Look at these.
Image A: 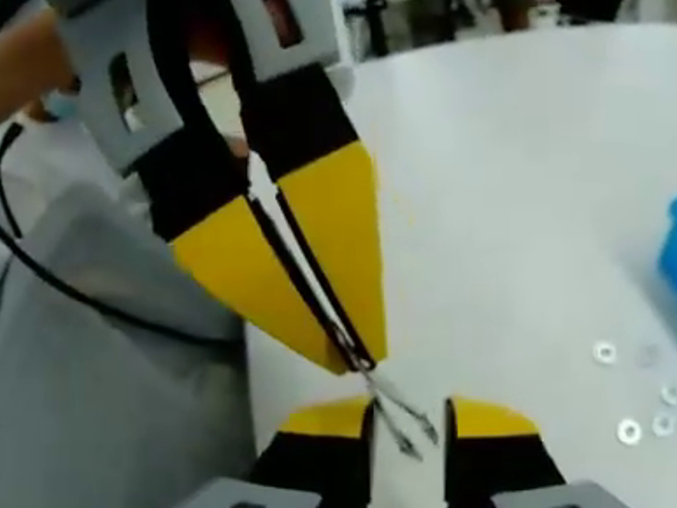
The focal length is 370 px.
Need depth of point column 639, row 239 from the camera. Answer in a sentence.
I'd say 215 millimetres.
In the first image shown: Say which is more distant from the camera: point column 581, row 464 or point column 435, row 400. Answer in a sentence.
That's point column 435, row 400.
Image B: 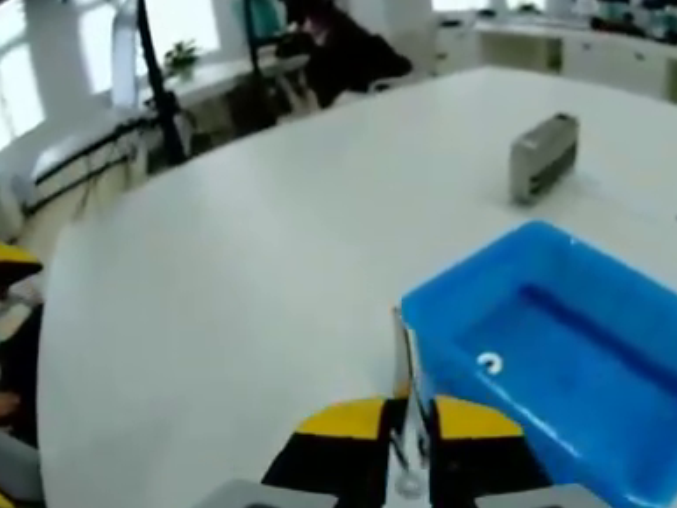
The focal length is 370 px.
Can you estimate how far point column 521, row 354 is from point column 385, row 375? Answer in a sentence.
They're about 87 millimetres apart.
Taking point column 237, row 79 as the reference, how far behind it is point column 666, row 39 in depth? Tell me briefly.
Something like 803 millimetres.
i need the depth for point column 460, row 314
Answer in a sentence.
It's roughly 224 millimetres from the lens.
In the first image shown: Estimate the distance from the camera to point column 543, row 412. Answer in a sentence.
That's 169 millimetres.
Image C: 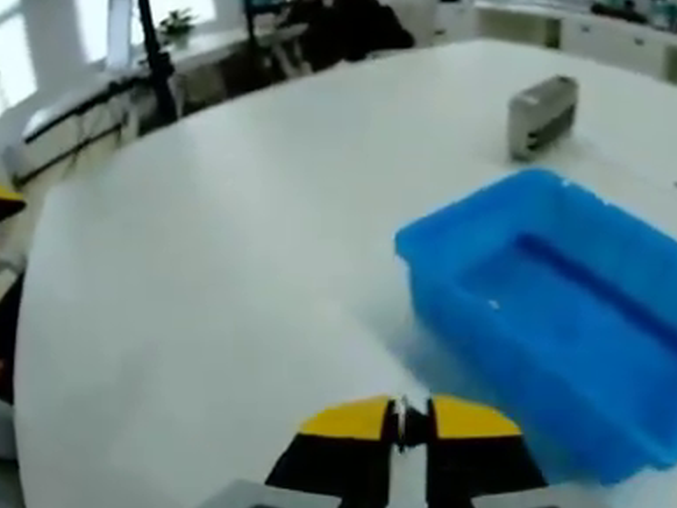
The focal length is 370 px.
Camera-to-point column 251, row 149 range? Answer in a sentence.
Point column 251, row 149 sits about 443 millimetres away.
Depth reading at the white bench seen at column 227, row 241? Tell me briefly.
Depth: 303 millimetres.
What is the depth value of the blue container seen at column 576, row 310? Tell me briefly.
Close to 187 millimetres.
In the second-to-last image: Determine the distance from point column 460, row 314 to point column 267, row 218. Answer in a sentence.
It's about 259 millimetres.
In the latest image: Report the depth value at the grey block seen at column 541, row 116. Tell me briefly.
295 millimetres.
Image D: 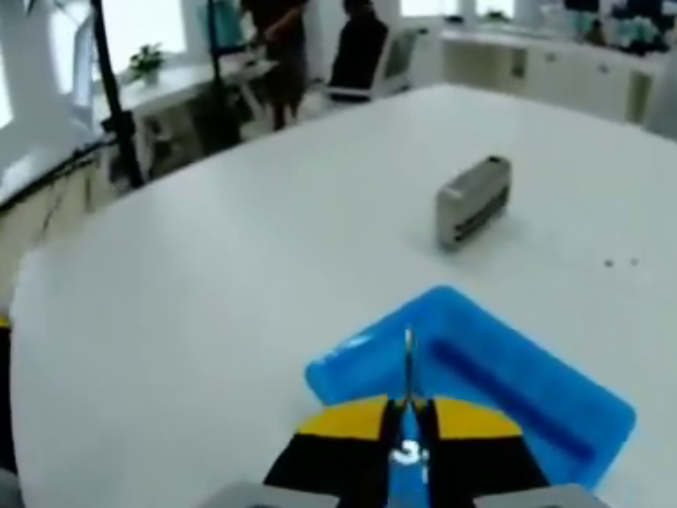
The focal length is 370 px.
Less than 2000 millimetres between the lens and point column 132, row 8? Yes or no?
no
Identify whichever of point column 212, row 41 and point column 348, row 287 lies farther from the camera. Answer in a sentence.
Point column 212, row 41 is farther.
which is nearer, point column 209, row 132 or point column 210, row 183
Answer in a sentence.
That's point column 210, row 183.
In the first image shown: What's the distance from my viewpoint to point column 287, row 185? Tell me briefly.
Somewhere near 77 millimetres.
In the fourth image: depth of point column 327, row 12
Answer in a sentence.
Point column 327, row 12 sits about 3221 millimetres away.
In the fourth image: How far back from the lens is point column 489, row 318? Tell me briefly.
Somewhere near 235 millimetres.
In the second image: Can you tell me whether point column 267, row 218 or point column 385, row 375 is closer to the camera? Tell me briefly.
Should be point column 385, row 375.
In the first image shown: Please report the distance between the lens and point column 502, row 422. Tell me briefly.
Estimated at 80 millimetres.
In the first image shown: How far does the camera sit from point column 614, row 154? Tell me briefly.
About 283 millimetres from the camera.
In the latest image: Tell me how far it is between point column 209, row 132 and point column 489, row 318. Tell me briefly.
Around 2706 millimetres, point to point.
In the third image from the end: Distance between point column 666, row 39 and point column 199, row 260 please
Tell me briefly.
Somewhere around 5185 millimetres.
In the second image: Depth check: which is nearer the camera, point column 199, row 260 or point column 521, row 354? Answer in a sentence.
The closer one is point column 521, row 354.
